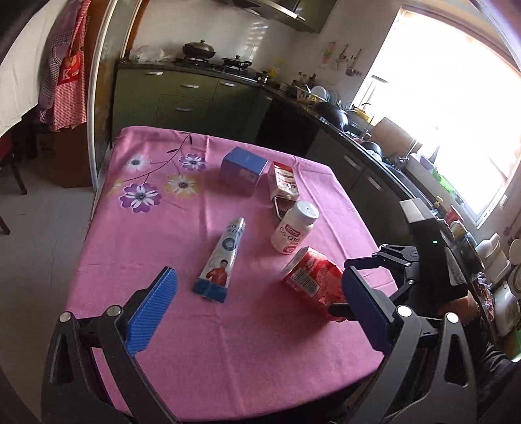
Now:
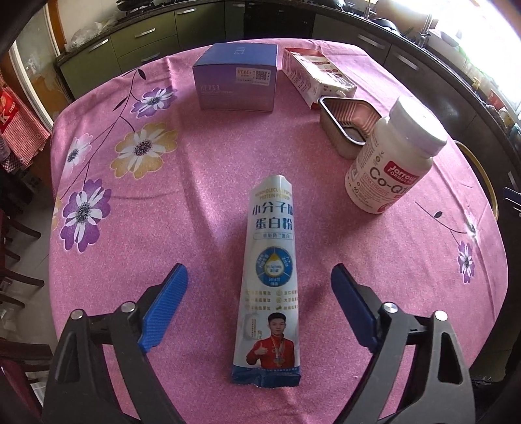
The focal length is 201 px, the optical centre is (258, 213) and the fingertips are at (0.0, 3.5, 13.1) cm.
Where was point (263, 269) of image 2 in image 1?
[225, 243]
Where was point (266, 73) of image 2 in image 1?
[254, 176]
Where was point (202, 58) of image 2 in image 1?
[228, 156]
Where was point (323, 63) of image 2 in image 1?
[289, 177]
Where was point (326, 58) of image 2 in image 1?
[296, 173]
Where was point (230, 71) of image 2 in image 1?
[238, 169]
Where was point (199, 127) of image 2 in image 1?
[214, 189]
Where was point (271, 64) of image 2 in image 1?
[258, 172]
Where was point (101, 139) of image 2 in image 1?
[158, 166]
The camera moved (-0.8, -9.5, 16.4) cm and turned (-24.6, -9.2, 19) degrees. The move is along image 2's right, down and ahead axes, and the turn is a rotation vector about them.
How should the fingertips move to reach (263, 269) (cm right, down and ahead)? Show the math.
Match in image 1: (225, 243)
Lens distortion: small
Without the rotation = (225, 243) rotated by (24.6, 9.2, -19) degrees = (254, 161)
Disparity in y = 161 − 269 = -108 px
Pixels from centre = 161 − 213 = -52 px
Depth = (focal length × move down − pixels from centre × move ahead) ÷ disparity = (201 × (-9.5) − (-52) × 16.4) ÷ (-108) = (-1909.5 − (-852.8)) ÷ (-108) = -1056.7 ÷ (-108) = 9.8 cm
Right of the camera = (x − centre x) × depth ÷ focal length = (263 − 258) × 9.8 ÷ 201 = 0.2 cm
Down from the camera = (y − centre y) × depth ÷ focal length = (269 − 213) × 9.8 ÷ 201 = 2.7 cm
Offset = (right, down, depth) − fingertips = (0.2, 2.7, 9.8) − (0.0, 3.5, 13.1) = (0.2, -0.8, -3.3) cm
Would closing now pinch that exact spot? maybe
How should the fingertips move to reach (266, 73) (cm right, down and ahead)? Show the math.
Match in image 1: (254, 176)
Lens distortion: too large to triangulate
Estimated depth ≈ 14.4 cm
Right of the camera ≈ 0.6 cm
Down from the camera ≈ -12.2 cm
Offset = (right, down, depth) − fingertips = (0.6, -12.2, 14.4) − (0.0, 3.5, 13.1) = (0.6, -15.7, 1.3) cm
Would closing now pinch that exact spot? no
